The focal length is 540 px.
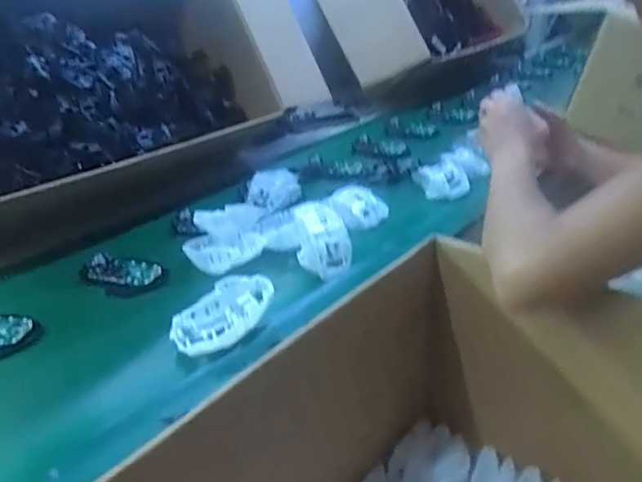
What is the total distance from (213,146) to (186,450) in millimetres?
518

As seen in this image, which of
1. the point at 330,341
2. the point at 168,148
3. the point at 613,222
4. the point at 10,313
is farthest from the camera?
the point at 168,148

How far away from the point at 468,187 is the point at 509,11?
0.820 metres

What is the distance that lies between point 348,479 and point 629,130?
28.91 inches

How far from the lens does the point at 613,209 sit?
48.1 cm

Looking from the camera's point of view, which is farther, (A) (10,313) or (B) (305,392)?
(A) (10,313)

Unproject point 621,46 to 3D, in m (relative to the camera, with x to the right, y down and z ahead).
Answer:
(0.453, -0.293, 0.811)

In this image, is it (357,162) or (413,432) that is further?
(357,162)

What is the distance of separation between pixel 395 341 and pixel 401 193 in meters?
0.327

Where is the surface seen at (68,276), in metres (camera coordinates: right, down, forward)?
(-0.336, 0.047, 0.713)

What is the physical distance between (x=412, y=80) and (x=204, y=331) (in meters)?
0.986

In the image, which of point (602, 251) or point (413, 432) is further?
point (413, 432)

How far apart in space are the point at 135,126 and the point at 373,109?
0.633 meters

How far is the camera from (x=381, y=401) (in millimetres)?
607

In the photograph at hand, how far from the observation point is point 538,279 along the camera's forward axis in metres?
0.508

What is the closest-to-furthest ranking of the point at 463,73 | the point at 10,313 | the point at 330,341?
1. the point at 330,341
2. the point at 10,313
3. the point at 463,73

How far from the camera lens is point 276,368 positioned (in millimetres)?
552

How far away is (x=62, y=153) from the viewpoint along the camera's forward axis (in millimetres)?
791

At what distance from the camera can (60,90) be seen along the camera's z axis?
0.829m

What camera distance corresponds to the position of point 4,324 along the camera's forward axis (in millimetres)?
602

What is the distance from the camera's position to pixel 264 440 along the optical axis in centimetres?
57.9

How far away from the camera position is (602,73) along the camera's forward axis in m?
0.846

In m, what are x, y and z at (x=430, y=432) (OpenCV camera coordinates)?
(0.144, 0.251, 0.704)
